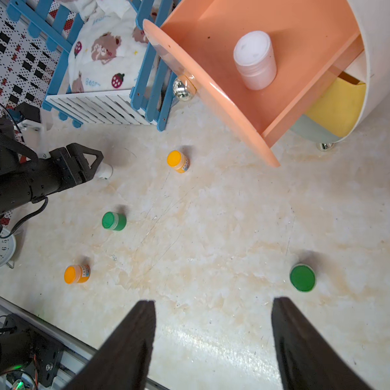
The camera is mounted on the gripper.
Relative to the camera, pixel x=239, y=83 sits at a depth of 9 inches.
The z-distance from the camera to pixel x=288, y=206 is 13 inches.
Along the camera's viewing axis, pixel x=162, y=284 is 16 inches out.
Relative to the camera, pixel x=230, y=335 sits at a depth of 13 inches.
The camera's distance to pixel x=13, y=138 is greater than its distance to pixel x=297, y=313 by 10 inches.
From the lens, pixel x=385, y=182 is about 11 inches away.
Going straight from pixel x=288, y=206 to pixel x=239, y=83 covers 8 inches.
